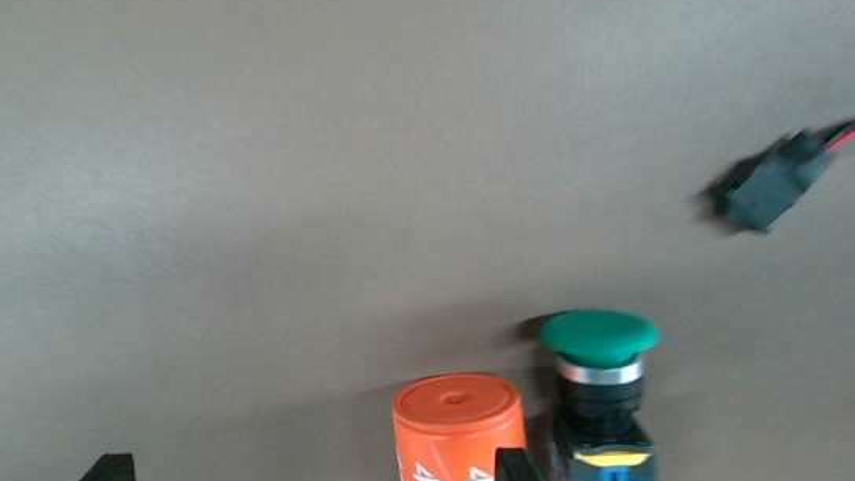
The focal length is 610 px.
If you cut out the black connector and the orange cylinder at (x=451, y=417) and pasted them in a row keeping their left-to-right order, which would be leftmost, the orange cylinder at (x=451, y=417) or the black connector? The orange cylinder
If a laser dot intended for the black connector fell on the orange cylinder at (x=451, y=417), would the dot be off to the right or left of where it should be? Left
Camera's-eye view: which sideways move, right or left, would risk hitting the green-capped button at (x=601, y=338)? Right
